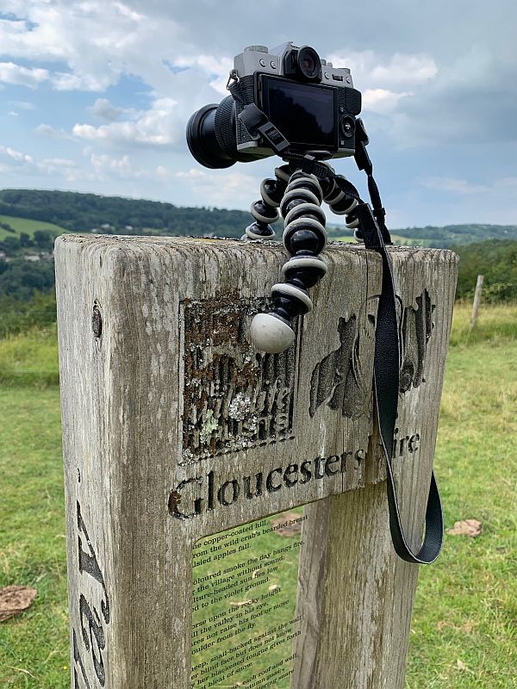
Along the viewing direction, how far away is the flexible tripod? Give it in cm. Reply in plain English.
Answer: It's about 63.2 cm away.
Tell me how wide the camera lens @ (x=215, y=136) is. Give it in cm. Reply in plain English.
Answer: Probably around 5.1 cm.
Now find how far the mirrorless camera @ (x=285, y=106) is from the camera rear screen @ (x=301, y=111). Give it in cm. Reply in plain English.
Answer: 1.5 cm or so.
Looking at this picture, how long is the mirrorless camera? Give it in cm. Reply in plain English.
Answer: Approximately 13.0 cm.
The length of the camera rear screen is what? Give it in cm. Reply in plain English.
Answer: It's 6.9 cm long.
